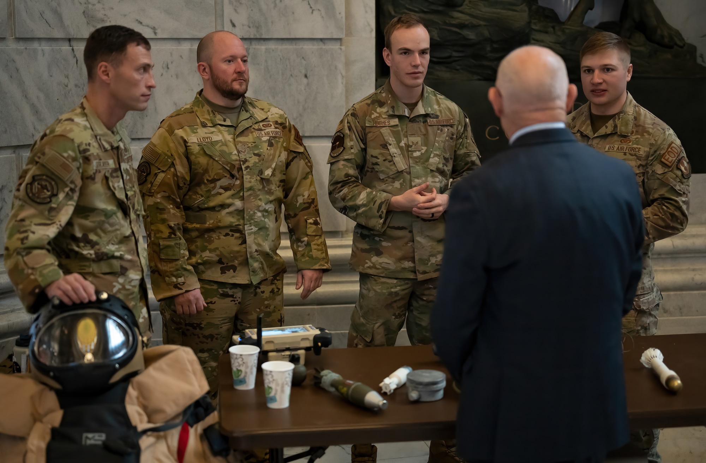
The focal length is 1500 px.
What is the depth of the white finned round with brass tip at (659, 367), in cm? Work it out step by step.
Edges: (645, 351), (681, 389)
Physical size ≈ 14.7 cm
Apparent size = √((681 − 645)² + (389 − 351)²) = 52 px
Depth = focal length × physical size ÷ apparent size = 1500 × 14.7 ÷ 52 = 424.0 cm
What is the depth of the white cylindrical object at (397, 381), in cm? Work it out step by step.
Edges: (381, 391), (411, 368)
Physical size ≈ 10.6 cm
Apparent size = √((411 − 381)² + (391 − 368)²) = 38 px
Depth = focal length × physical size ÷ apparent size = 1500 × 10.6 ÷ 38 = 418.4 cm
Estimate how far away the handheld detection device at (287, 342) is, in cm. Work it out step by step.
Edges: (232, 343), (331, 336)
Physical size ≈ 28.4 cm
Apparent size = √((331 − 232)² + (343 − 336)²) = 99 px
Depth = focal length × physical size ÷ apparent size = 1500 × 28.4 ÷ 99 = 430.3 cm
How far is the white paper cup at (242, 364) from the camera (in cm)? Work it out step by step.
Edges: (244, 344), (244, 389)
Physical size ≈ 12.4 cm
Apparent size = 389 − 344 = 45 px
Depth = focal length × physical size ÷ apparent size = 1500 × 12.4 ÷ 45 = 413.3 cm
